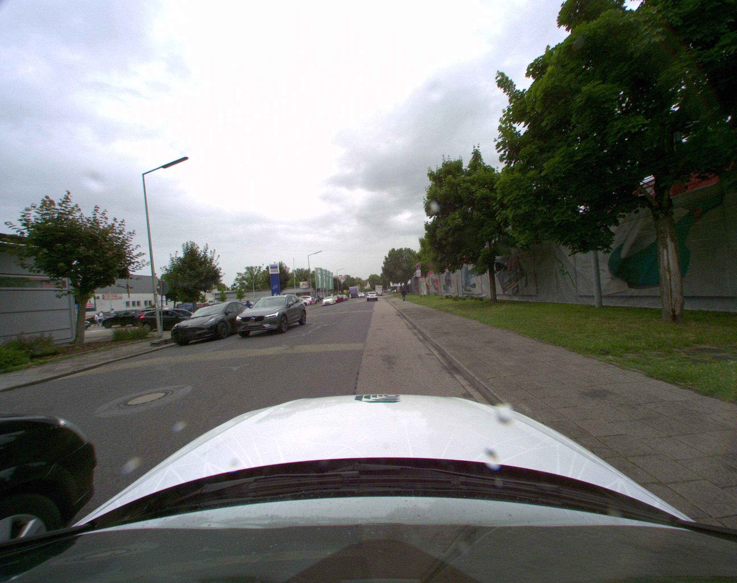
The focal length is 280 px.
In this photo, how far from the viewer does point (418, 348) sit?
7317 mm

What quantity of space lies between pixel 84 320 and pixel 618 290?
22.3 metres

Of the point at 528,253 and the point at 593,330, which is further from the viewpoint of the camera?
the point at 528,253

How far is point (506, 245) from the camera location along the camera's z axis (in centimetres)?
1337

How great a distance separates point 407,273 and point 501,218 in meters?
52.0

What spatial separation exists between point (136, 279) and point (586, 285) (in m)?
21.7

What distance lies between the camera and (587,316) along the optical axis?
817 cm

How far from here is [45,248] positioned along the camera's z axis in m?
11.3

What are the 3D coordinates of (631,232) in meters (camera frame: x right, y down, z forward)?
(8.89, -1.96, 9.49)

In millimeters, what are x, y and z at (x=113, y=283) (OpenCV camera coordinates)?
(-12717, -325, 13464)

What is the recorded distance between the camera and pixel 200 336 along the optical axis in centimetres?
1102

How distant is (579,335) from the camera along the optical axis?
6152 millimetres

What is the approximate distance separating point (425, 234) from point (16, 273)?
19918 millimetres

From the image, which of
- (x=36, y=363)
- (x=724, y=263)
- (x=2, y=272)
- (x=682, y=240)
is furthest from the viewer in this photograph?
(x=2, y=272)

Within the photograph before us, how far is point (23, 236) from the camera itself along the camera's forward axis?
35.4ft

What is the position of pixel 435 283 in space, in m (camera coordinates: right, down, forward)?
(9.45, -0.93, 41.91)

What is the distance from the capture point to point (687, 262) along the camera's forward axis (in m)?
7.88

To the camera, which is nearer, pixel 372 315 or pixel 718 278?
pixel 718 278

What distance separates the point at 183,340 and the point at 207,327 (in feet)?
3.17

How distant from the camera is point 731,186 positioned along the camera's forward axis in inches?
211

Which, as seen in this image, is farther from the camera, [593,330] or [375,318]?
[375,318]

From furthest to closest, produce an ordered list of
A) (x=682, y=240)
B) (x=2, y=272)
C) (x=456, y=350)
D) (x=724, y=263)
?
1. (x=2, y=272)
2. (x=682, y=240)
3. (x=724, y=263)
4. (x=456, y=350)

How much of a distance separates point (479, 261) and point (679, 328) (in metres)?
8.66
